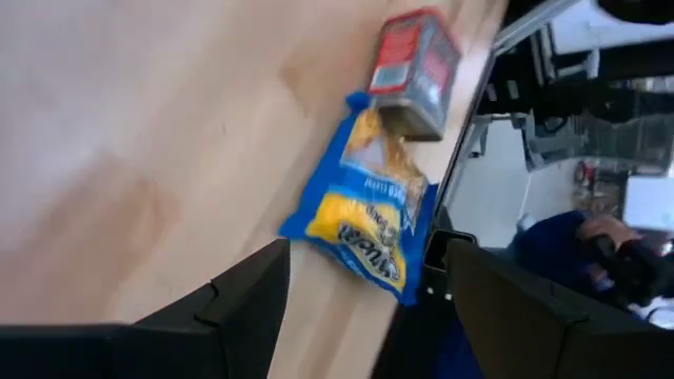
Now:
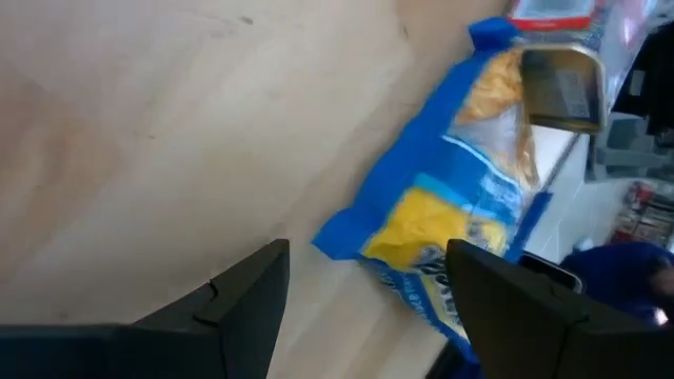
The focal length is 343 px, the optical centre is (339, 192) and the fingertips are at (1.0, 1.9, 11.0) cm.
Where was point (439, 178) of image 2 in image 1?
[342, 185]
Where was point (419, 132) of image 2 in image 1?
[327, 162]
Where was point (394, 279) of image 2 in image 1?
[334, 252]
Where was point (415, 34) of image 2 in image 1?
[312, 112]
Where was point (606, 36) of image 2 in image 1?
[418, 91]
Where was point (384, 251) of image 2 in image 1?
[319, 230]
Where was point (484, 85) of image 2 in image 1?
[356, 130]
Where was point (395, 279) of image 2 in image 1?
[335, 252]
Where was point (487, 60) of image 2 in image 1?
[356, 116]
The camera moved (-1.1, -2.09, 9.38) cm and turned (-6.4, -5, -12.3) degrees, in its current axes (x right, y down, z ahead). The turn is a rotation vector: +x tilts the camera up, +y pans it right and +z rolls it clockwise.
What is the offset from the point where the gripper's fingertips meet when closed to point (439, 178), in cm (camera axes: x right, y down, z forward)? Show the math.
In image 1: (342, 185)
Lens distortion: small
Without the rotation = (342, 185) rotated by (6.4, 5, 12.3) degrees = (378, 151)
Parallax in x = 378 - 439 = -61 px
Pixels from centre = 378 - 339 = 39 px
Depth = (focal length · move right - pixels from centre · move ahead) / parallax = (343 · (-1.1) - 39 · 9.38) / (-61) = (-377.3 - 365.82) / (-61) = -743.12 / (-61) = 12.2 cm
Right of the camera = (x - centre x) · depth / focal length = (439 - 339) · 12.2 / 343 = 3.6 cm
Down from the camera = (y - centre y) · depth / focal length = (178 - 192) · 12.2 / 343 = -0.5 cm
From the fingertips = (right, down, depth) - fingertips = (3.6, -0.5, 12.2) - (1.0, 1.9, 11.0) = (2.6, -2.4, 1.2) cm
Would the fingertips close on that exact spot? no
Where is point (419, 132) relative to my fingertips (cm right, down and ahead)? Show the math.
In image 1: (327, 162)
Lens distortion: small
Without the rotation = (327, 162) rotated by (6.4, 5, 12.3) degrees = (368, 124)
Parallax in x = 368 - 419 = -51 px
Pixels from centre = 368 - 339 = 29 px
Depth = (focal length · move right - pixels from centre · move ahead) / parallax = (343 · (-1.1) - 29 · 9.38) / (-51) = (-377.3 - 272.02) / (-51) = -649.32 / (-51) = 12.7 cm
Right of the camera = (x - centre x) · depth / focal length = (419 - 339) · 12.7 / 343 = 3.0 cm
Down from the camera = (y - centre y) · depth / focal length = (132 - 192) · 12.7 / 343 = -2.2 cm
From the fingertips = (right, down, depth) - fingertips = (3.0, -2.2, 12.7) - (1.0, 1.9, 11.0) = (2.0, -4.1, 1.7) cm
Would the fingertips close on that exact spot? no
